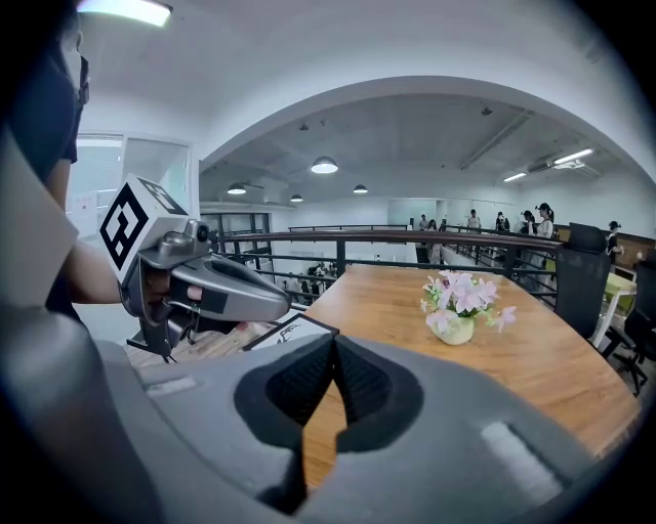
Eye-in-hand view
- Work out how far the surface at (219,177) is from the camera's viewpoint.
- 3.98 meters from the camera.
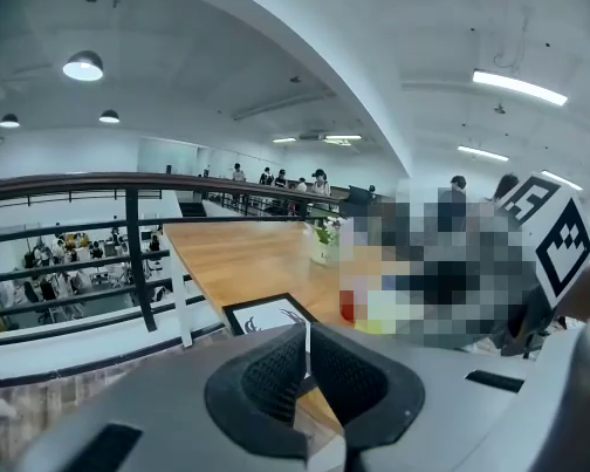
- Work out how far the surface at (226,272) is from the camera's viewpoint.
- 0.46 meters from the camera.
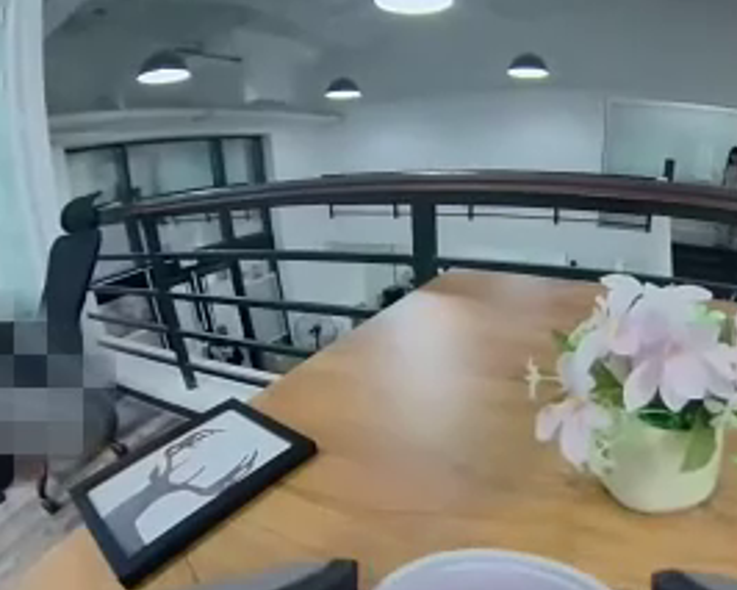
- Work out how far the surface at (311,403) is from the camera's viewpoint.
- 0.49 meters from the camera.
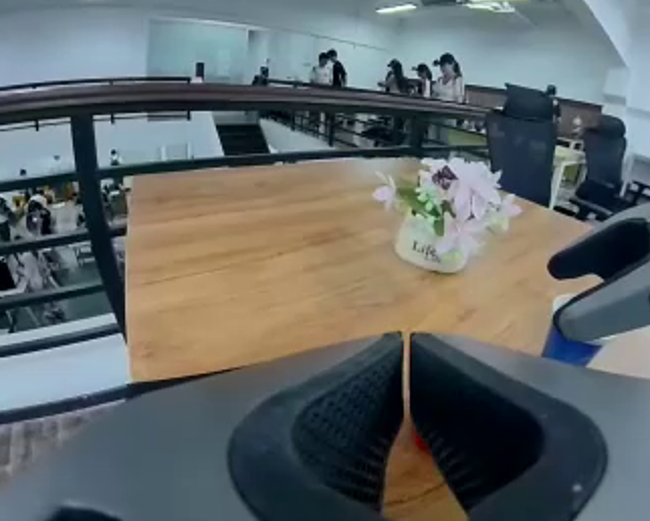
- Work out how far the surface at (140,33) is from the camera's viewpoint.
- 4.11 meters from the camera.
